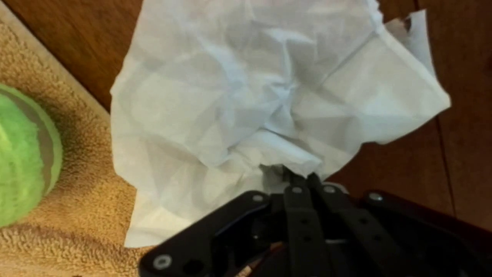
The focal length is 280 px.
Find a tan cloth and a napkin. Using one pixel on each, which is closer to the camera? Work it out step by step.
Tan cloth: pixel (90, 181), depth ≈ 15.9 cm
Napkin: pixel (230, 103), depth ≈ 13.1 cm
Compare the depths: 13.1 < 15.9
Answer: napkin
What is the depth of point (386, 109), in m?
0.129
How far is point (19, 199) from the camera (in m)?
0.110
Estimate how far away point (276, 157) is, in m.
0.137
